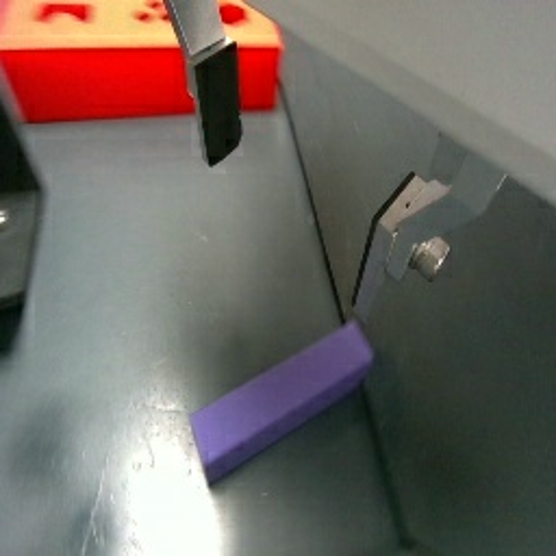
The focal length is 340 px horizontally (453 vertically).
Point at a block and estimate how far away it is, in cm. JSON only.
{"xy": [255, 415], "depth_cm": 16.9}
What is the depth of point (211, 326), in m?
0.224
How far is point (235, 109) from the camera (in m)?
0.170
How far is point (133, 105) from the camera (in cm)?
30.5
